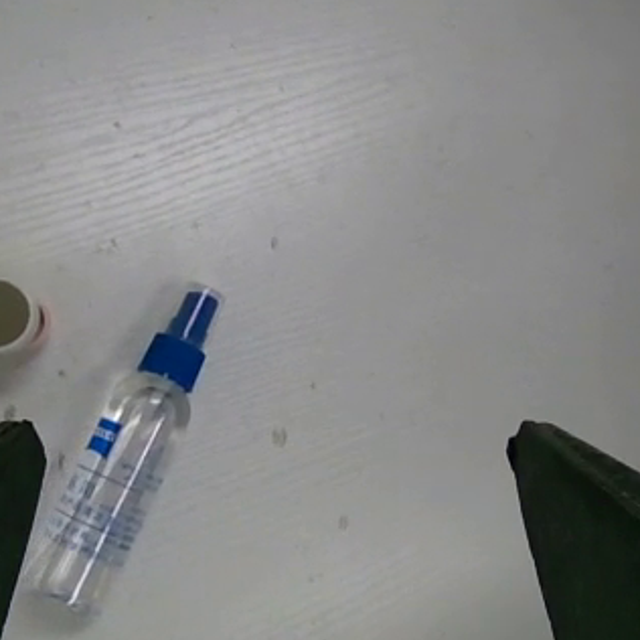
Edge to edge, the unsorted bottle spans 0.029 metres.
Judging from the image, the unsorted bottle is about 0.128 metres long.
